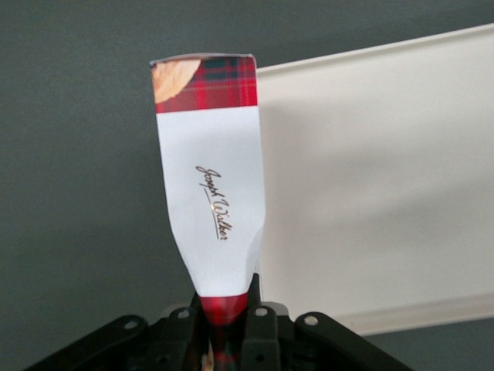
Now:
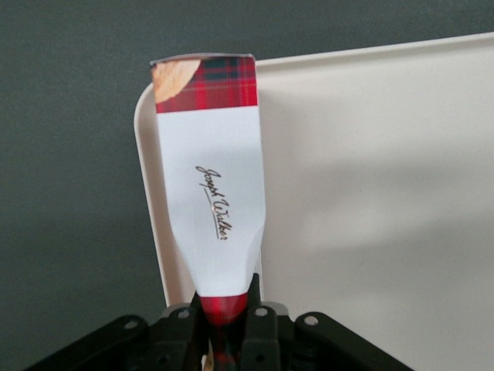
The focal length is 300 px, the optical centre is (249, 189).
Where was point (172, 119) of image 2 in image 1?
moved
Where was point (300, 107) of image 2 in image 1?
[296, 93]
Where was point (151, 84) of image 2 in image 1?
hidden
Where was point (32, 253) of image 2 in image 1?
[97, 224]
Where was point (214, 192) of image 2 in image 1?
moved
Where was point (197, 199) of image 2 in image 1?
moved
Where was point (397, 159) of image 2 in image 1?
[372, 127]
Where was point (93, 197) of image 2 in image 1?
[142, 176]
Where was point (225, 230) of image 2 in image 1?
moved
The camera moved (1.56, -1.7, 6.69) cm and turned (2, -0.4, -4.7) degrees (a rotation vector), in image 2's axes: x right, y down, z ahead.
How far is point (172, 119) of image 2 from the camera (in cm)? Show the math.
Match in image 1: it moved, so can't triangulate
Depth by eye ≈ 10.6 cm
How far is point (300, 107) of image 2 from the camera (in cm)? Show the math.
Match in image 1: (296, 93)
Lens distortion: small
Without the rotation = (296, 93) rotated by (-2, 0.4, 4.7) degrees = (305, 109)
Shift in x = 305 − 300 = 5 px, too small to triangulate
Depth by eye ≈ 19.7 cm
